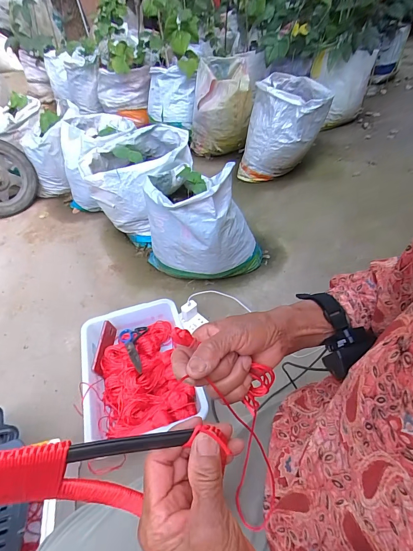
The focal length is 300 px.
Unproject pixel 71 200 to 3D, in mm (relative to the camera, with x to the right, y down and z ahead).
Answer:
(-752, -416, 1693)

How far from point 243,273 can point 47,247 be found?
0.960 m

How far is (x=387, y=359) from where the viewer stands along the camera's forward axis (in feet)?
0.839

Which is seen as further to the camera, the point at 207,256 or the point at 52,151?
the point at 52,151

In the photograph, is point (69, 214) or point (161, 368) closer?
point (161, 368)

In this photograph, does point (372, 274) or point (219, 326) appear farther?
point (372, 274)

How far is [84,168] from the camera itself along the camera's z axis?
1.243 metres

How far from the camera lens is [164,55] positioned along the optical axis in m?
2.305

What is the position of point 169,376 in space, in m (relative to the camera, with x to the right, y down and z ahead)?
(-0.101, 0.280, 0.840)

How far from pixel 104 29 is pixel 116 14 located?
0.409ft

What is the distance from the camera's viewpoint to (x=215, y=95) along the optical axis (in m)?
1.722

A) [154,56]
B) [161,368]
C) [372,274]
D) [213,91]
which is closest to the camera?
[372,274]

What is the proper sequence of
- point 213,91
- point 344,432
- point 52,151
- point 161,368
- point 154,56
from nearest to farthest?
point 344,432 → point 161,368 → point 52,151 → point 213,91 → point 154,56

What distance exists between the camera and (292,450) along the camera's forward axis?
35.8cm

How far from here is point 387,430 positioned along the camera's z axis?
0.237 meters

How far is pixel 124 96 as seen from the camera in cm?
217.1

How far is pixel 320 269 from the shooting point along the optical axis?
4.056 ft

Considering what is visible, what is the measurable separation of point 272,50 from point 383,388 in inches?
96.41

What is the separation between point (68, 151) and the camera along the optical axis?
4.940 ft

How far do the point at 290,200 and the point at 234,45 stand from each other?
1.637 meters

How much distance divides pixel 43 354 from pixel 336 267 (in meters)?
1.176

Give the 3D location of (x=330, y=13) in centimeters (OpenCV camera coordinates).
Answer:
(73.2, -154.9, 179.5)

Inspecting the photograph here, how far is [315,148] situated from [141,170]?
1194mm
